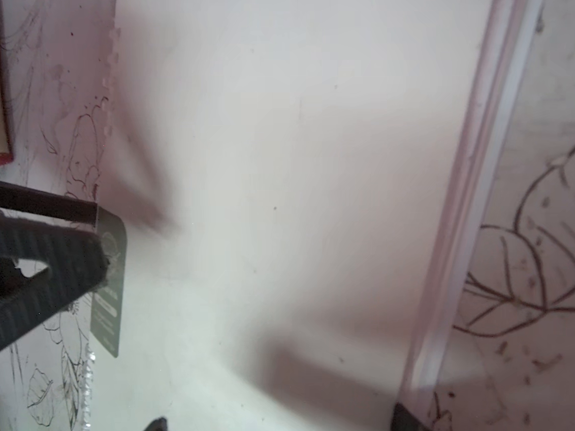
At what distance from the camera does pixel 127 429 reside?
0.165 m

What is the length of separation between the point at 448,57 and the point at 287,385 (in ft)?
0.329

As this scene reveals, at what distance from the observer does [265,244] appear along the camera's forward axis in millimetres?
113

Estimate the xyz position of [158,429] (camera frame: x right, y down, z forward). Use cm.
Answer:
(-3.4, 5.3, 8.6)

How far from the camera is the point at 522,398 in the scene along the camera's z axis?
80 mm

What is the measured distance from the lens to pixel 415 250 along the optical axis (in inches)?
3.63

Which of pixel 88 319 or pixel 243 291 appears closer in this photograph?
pixel 243 291

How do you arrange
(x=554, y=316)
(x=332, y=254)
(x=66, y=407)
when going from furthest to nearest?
(x=66, y=407) → (x=332, y=254) → (x=554, y=316)

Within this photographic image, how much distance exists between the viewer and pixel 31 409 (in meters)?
0.255

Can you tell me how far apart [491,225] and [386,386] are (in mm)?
50

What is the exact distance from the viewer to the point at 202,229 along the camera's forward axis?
12.8 cm

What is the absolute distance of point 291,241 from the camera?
0.108 m

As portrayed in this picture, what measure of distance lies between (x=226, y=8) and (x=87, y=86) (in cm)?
11.7

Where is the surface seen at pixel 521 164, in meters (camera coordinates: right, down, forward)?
(0.054, -0.011, 0.081)

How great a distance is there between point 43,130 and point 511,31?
0.261 meters

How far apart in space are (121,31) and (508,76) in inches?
6.54

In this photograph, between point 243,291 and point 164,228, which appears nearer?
point 243,291

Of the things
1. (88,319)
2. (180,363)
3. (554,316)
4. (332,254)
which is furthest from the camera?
(88,319)

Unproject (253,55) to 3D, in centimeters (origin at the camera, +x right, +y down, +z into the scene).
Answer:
(-1.1, -4.8, 11.5)

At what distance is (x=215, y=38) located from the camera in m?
0.125

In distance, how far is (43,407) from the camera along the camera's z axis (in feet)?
0.787

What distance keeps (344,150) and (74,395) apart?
0.748ft
